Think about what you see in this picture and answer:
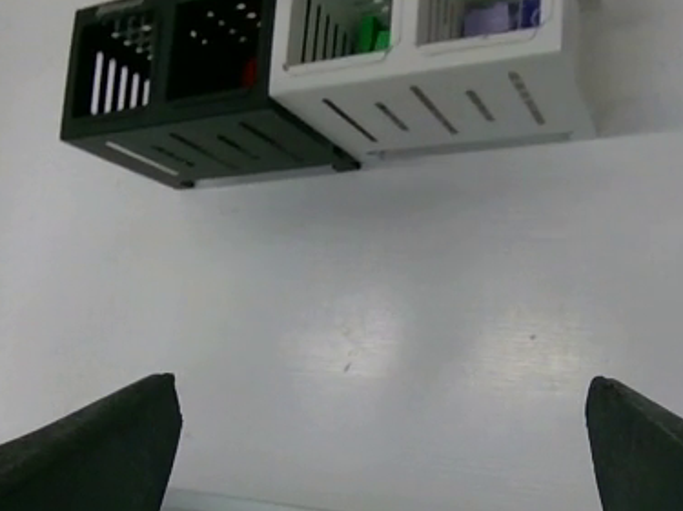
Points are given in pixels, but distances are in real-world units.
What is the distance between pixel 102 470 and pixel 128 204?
609 mm

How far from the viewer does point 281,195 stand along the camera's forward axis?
614 millimetres

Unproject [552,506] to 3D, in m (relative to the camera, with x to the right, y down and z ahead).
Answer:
(0.140, 0.167, 0.454)

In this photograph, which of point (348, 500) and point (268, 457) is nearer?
point (348, 500)

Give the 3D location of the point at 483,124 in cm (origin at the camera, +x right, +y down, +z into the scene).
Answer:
(9.6, -8.8, 48.2)

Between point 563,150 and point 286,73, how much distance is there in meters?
0.20

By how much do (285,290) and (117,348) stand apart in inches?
7.25

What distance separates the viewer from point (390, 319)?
540mm

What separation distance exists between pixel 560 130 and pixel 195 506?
1.365 feet

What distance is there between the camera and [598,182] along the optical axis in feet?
1.59

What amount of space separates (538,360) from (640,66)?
21.7cm

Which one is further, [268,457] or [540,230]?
[268,457]

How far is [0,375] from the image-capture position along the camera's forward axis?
0.74 meters

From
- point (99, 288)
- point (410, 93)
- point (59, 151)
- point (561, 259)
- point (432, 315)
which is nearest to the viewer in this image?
point (410, 93)

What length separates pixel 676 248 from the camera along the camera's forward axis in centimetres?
45.1

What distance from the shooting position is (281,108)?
0.49 m

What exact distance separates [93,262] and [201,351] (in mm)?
161

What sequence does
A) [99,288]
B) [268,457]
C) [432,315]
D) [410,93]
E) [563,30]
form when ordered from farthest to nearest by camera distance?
[99,288]
[268,457]
[432,315]
[410,93]
[563,30]

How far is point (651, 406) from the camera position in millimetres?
117

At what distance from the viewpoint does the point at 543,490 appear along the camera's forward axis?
460 millimetres

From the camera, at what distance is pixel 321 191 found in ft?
1.95

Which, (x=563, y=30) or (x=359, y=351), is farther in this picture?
(x=359, y=351)

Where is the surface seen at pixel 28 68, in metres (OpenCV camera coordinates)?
(-0.335, -0.200, 0.813)
